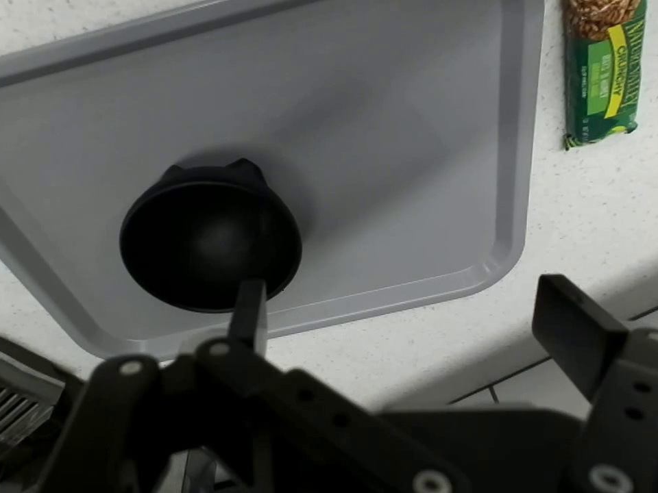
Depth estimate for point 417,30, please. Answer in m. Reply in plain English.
The range from the camera to point 417,30 is 0.319 m.
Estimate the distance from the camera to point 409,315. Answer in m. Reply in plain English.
The range from the camera to point 409,315 is 0.513 m.
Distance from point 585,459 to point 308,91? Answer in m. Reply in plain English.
From point 308,91 to point 585,459 it is 0.300 m.
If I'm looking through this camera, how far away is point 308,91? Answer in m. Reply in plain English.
The camera's distance to point 308,91 comes out to 0.337 m.
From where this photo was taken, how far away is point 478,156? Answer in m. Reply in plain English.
In this image, the depth of point 478,156 is roughly 0.389 m.
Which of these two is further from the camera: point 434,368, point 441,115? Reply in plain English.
Given point 434,368 and point 441,115, the farther one from the lens is point 434,368.
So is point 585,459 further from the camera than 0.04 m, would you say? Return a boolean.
True
